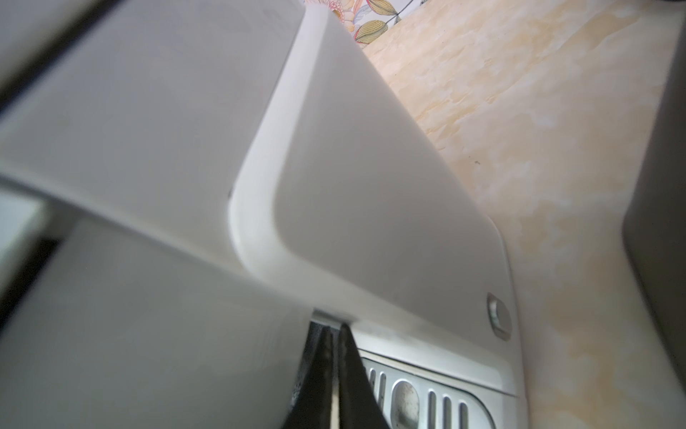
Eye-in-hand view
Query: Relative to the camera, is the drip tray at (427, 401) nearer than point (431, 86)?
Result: Yes
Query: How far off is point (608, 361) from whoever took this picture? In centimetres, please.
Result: About 12.8 cm
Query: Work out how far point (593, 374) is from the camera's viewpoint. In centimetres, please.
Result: About 12.9 cm
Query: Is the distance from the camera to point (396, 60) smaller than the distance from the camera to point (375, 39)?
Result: Yes
